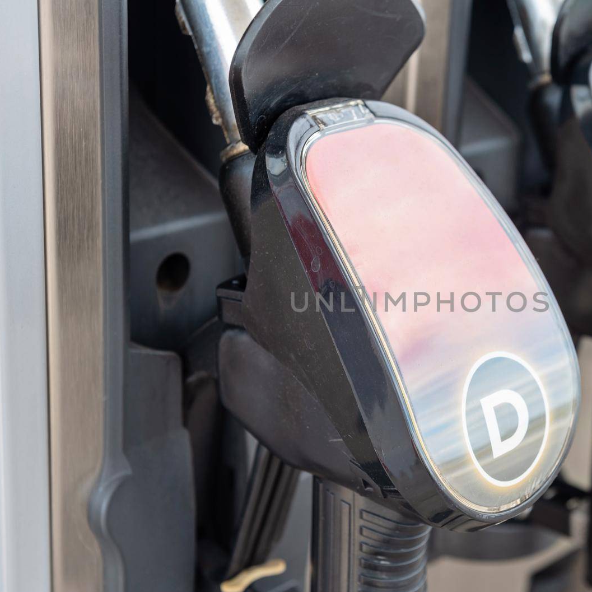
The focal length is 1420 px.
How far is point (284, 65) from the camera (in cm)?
49.1
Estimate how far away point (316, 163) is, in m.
0.479
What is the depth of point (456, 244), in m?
0.493
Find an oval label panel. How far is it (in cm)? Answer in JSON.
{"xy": [450, 309], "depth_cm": 48.1}
